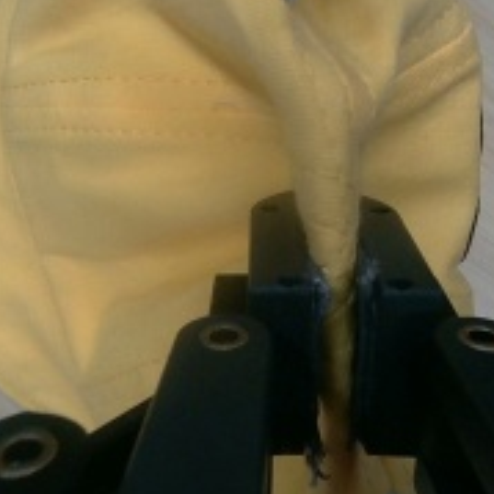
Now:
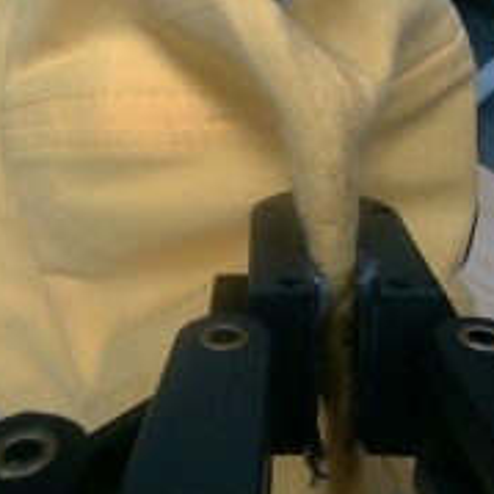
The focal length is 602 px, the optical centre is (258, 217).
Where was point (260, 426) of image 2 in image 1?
on the gripper
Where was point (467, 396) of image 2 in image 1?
on the gripper
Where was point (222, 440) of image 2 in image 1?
on the gripper
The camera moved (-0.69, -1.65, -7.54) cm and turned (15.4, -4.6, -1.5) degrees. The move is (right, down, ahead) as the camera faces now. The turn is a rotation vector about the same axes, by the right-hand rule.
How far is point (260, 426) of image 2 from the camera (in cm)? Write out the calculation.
In image 1: it moves with the camera, so can't triangulate
Estimated depth: about 5.9 cm
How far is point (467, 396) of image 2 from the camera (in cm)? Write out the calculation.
In image 1: it moves with the camera, so can't triangulate
Estimated depth: about 6.3 cm
